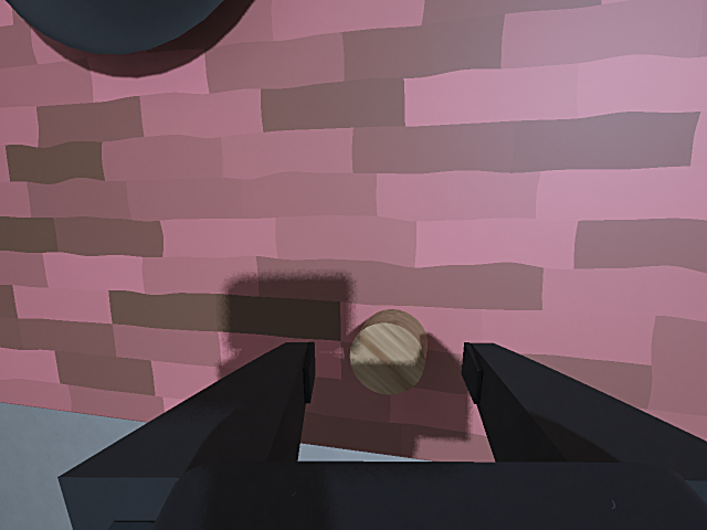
**Question:** For alignment with the spot at pixel (517, 239), would you move the gripper left or right?
**Answer:** For the spot at pixel (517, 239), it's right.

**Question:** As the gripper's camera sees it, which way, up or down, to aim at the spot at pixel (517, 239)?
**Answer:** Up, as the camera sees it.

**Question:** In this wrist-cam shot, is the spot at pixel (432, 114) right of the fingers? Answer yes or no.
**Answer:** yes

